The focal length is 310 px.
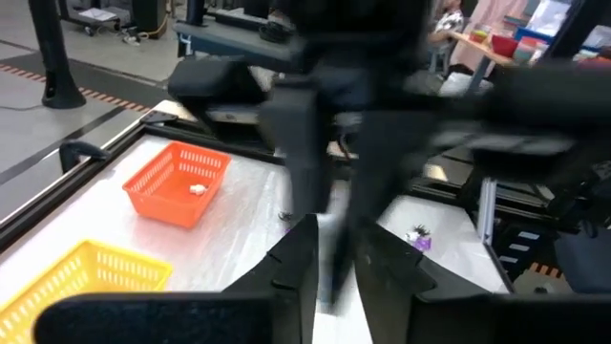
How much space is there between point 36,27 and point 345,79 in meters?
2.690

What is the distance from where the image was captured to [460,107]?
0.121 metres

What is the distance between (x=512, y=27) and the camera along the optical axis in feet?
8.360

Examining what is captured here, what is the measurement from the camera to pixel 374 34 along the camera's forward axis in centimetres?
12.2

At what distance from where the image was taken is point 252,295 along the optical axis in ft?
0.118

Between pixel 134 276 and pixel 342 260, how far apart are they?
1.093ft

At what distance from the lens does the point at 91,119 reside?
216.0 centimetres

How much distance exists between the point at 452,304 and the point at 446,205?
70.1 centimetres

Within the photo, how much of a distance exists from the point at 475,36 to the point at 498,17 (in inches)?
19.84

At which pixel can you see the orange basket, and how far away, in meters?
(179, 182), 0.545 meters

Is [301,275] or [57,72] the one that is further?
[57,72]

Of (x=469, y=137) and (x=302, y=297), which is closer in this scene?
(x=302, y=297)

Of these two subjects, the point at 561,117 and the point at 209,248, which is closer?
the point at 561,117

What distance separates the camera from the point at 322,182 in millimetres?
134

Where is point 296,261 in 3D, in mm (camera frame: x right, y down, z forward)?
(-3, 20, 71)

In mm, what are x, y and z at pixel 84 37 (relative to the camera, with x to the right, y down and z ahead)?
(-2475, -1522, 3389)

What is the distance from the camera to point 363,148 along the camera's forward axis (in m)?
0.120

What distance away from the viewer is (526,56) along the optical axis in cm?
207.6
